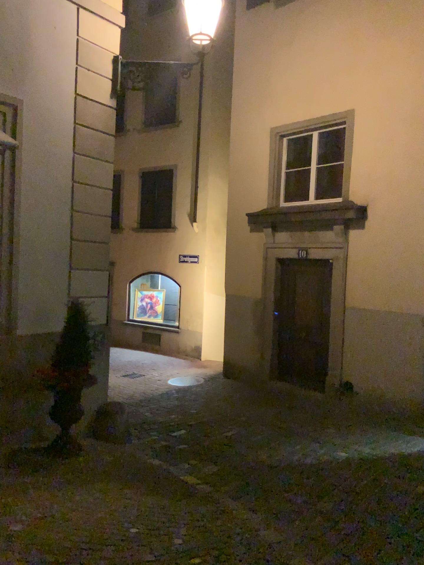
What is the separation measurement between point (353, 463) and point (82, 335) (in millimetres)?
3001

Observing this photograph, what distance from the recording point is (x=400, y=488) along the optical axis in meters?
4.15

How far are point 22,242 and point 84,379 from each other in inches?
58.9

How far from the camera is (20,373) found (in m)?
4.56

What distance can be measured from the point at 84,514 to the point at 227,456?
191 centimetres

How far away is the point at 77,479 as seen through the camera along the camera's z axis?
3.90m

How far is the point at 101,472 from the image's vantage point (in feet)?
13.5

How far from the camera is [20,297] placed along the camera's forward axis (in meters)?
4.74

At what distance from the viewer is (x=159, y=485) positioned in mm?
3998

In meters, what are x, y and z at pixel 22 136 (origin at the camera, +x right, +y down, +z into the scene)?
(-1.99, -1.47, 4.95)

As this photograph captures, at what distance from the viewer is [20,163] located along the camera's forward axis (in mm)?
4617

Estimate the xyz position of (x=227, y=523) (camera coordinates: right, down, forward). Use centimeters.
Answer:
(12, 180, 344)

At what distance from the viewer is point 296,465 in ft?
15.4

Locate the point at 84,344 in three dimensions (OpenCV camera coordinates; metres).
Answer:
(-1.24, 0.66, 4.59)

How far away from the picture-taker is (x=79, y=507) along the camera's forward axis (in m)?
3.38
